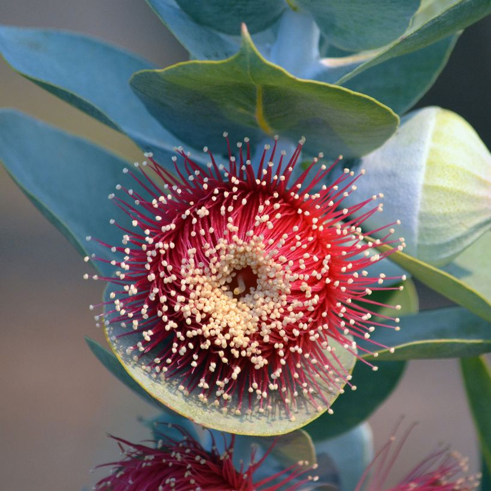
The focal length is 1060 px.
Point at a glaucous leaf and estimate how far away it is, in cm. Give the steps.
Location: (260, 104)
Edges: (131, 82), (395, 126)
Apparent span = sqrt((395 - 131)^2 + (126 - 82)^2) = 268 px
Physical span: about 6.0 cm
Depth = focal length * physical span / apparent span = 1060 * 6.0 / 268 = 23.7 cm
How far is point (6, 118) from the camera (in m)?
0.291
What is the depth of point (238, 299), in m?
0.254
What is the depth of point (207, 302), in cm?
24.5
